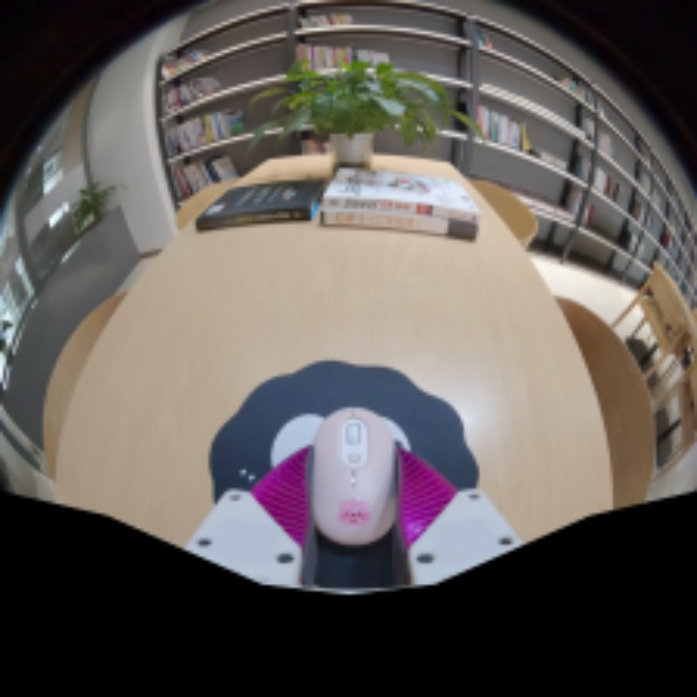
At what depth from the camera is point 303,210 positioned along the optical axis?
43.0 centimetres

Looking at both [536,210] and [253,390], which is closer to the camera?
[253,390]

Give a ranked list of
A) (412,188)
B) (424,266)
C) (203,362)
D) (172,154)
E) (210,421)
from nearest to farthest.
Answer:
(210,421), (203,362), (424,266), (412,188), (172,154)

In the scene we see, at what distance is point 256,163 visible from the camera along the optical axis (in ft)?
5.648

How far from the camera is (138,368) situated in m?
0.256

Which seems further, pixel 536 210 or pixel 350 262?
pixel 536 210

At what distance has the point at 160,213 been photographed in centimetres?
165.5

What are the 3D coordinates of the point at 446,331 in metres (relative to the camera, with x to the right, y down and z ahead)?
(0.106, -0.018, 0.285)

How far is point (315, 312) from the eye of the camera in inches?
11.94

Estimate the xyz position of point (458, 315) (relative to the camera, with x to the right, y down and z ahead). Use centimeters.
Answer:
(12.9, -3.7, 30.0)

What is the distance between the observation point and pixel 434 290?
0.327 m

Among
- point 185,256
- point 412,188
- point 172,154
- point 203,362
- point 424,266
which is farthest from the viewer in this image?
point 172,154

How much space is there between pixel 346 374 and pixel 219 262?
286mm

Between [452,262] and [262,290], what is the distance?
0.269 m

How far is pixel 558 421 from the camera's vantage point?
211 millimetres

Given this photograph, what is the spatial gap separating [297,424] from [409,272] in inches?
9.60

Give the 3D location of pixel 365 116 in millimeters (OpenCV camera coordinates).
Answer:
(33, -465, 395)

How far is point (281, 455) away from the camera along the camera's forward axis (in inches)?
7.95

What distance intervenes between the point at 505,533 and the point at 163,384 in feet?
1.030

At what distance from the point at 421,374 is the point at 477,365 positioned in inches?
2.50

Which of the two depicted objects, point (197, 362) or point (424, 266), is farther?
point (424, 266)

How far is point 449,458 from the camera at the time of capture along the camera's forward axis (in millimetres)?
197

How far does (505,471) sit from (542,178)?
253.1 cm
